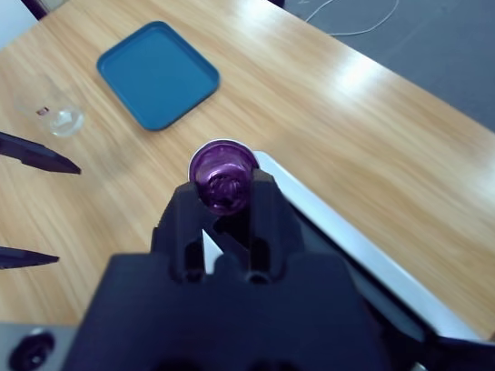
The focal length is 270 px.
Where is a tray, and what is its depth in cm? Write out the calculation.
Position in the image: (158, 73)
Edge pixels: (121, 101), (193, 47)
Size in pixels = sqrt((193 - 121)^2 + (101 - 47)^2) = 90 px
Real size ≈ 17.0 cm
Depth = focal length * real size / size in pixels = 270 * 17.0 / 90 = 51.0 cm
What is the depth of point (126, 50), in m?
0.543
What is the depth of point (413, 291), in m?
0.142
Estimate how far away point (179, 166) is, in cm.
43.0
